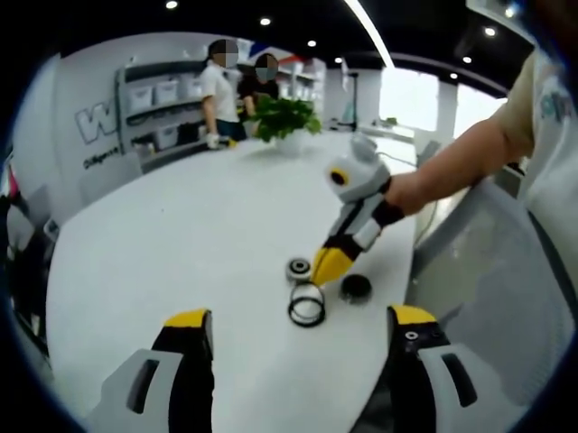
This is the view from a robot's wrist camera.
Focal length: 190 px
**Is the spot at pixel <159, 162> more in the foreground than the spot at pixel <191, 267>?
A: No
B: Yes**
A

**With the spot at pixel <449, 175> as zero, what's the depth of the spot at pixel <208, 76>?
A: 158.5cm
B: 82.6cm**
B

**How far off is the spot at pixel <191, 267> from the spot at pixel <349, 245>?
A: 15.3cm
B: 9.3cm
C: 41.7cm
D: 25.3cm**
D

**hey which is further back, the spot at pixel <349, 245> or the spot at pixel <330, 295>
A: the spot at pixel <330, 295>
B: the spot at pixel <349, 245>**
A

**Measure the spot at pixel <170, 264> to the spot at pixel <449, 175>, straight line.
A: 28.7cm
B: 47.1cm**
B

